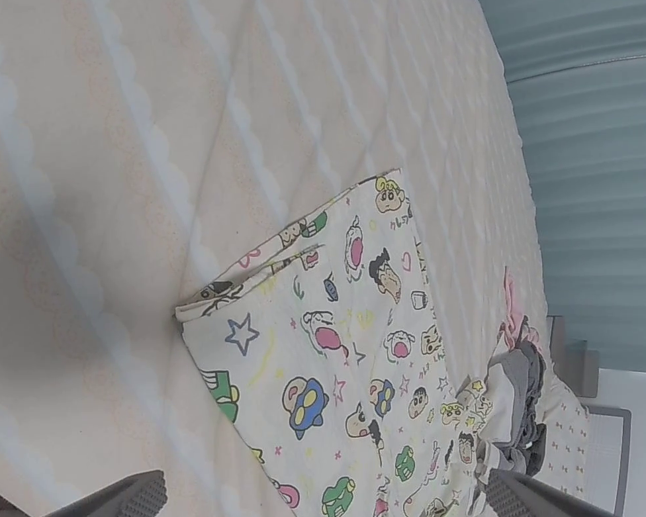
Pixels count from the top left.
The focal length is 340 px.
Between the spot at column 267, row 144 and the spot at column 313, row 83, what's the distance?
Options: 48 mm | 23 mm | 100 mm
100 mm
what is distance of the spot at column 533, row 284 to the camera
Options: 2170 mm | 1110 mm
1110 mm
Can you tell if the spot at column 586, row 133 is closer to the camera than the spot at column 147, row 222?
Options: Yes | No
No
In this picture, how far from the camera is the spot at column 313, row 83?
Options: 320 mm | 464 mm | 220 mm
320 mm
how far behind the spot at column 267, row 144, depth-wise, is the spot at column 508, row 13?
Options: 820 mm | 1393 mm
820 mm
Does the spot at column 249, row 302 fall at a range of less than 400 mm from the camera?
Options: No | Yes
Yes
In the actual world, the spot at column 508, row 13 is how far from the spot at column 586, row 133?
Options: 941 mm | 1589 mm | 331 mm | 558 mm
558 mm
